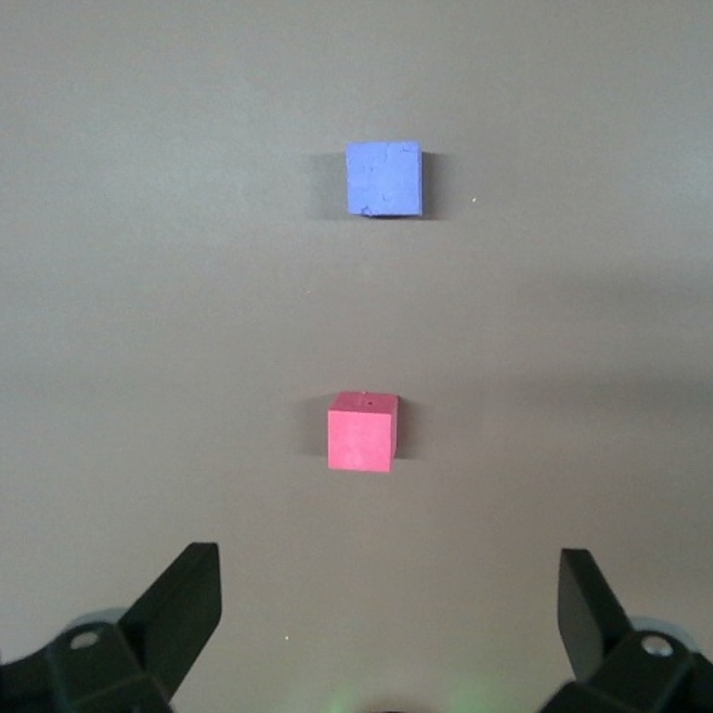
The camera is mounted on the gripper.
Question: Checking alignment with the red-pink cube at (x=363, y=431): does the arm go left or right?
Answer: left

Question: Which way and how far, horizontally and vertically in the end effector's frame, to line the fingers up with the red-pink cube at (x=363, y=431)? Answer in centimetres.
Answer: left by 5.0 cm, then down by 3.5 cm

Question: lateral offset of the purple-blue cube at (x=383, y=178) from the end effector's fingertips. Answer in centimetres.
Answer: left by 2.6 cm

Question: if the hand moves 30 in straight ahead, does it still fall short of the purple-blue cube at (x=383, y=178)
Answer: no

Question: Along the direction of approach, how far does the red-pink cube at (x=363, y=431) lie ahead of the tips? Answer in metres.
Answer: 0.375 m

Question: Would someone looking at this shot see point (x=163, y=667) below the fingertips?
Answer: yes

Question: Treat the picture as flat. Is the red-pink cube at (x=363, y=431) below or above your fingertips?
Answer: above

